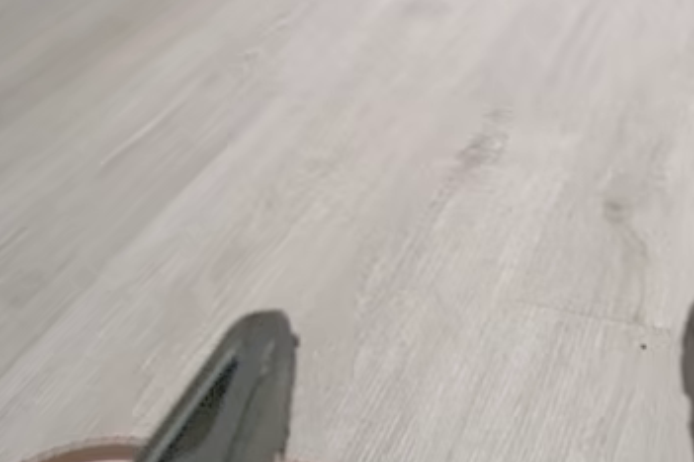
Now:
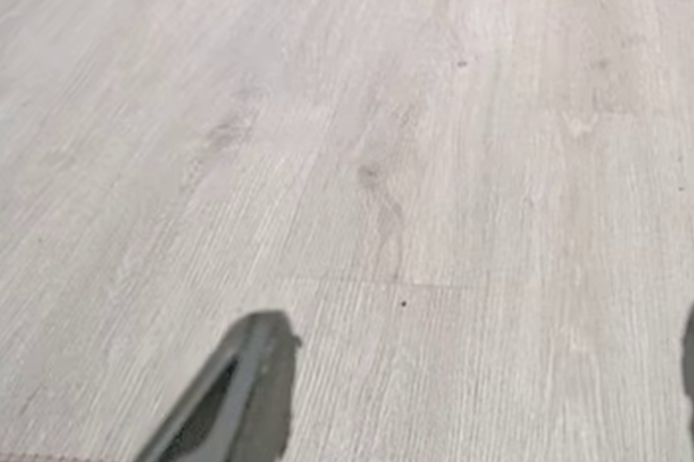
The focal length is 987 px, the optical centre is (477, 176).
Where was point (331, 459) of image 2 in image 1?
out of view
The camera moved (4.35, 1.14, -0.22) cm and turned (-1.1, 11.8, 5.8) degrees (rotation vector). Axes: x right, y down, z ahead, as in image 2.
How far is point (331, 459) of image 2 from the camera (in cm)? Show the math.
In image 1: out of view, so can't triangulate
Depth ~ 69.0 cm
